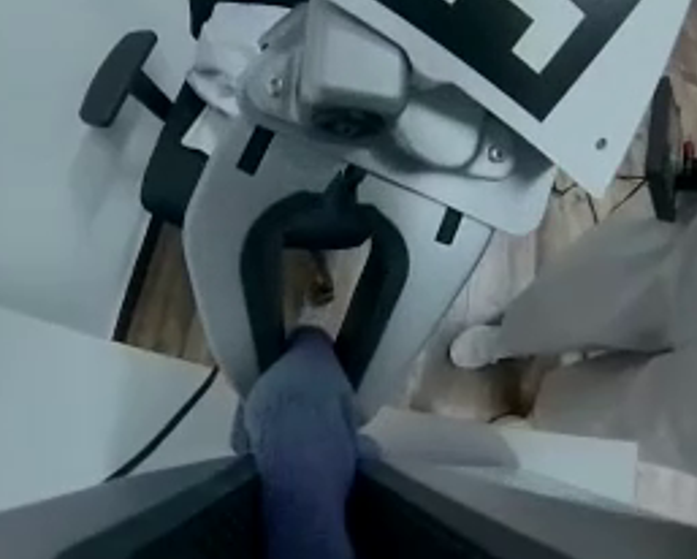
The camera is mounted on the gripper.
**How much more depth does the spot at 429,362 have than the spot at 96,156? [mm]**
253 millimeters

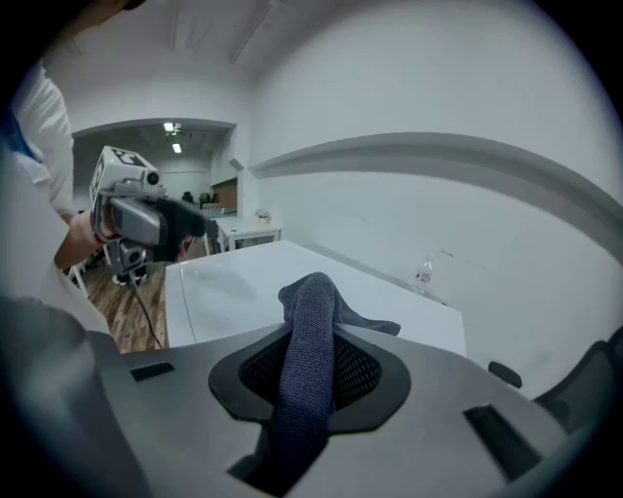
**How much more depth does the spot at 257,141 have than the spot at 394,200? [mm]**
792 millimeters

